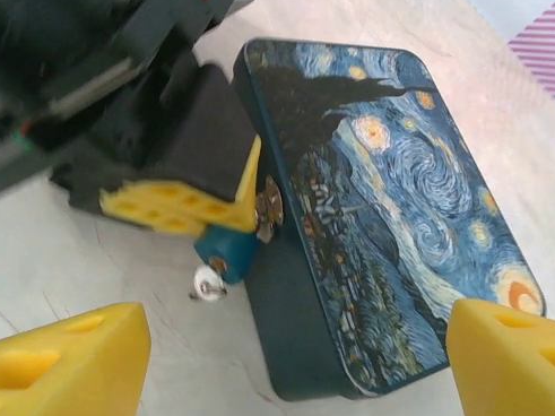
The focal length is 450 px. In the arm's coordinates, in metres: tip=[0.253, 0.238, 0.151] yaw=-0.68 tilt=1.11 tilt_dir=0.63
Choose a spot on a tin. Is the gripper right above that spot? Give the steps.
Tin: pixel (387, 224)
Where the gripper would land: (154, 394)
Error right in the picture ≈ 0.080 m
Error up in the picture ≈ 0.067 m
Picture right, in the arm's axes = (cos(yaw), sin(yaw)) = (cos(-0.68), sin(-0.68)) = (0.778, -0.629)
Picture up, in the arm's axes = (-sin(yaw), cos(yaw)) = (0.629, 0.778)
Move = error right × picture right + error up × picture up = 0.080 × (0.778, -0.629) + 0.067 × (0.629, 0.778) = (0.104, 0.002) m
Target = tip + move = (0.253, 0.238) + (0.104, 0.002) = (0.357, 0.240) m
Distance to move = √(0.104² + 0.002²) = 0.104 m
Lined up (within 0.02 m)? 0.104 ≥ 0.02, so no
